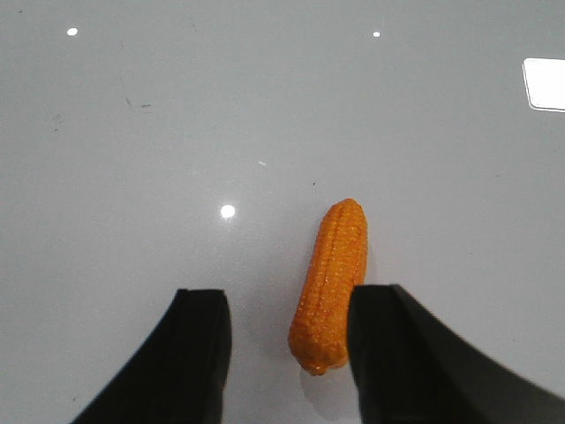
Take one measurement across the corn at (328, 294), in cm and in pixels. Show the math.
Actual size ≈ 13.5 cm
Opposite edges: (312, 374), (348, 199)
Size in pixels = √((348 - 312)² + (374 - 199)²) = 179 px
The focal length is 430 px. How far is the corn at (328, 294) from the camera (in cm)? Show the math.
Depth = focal length × actual size / size in pixels = 430 × 13.5 / 179 = 32.4 cm
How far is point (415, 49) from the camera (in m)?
0.480
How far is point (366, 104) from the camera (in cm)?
44.1
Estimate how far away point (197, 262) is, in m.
0.358
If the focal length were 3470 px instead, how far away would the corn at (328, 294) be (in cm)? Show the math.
Depth = focal length × actual size / size in pixels = 3470 × 13.5 / 179 = 261.7 cm
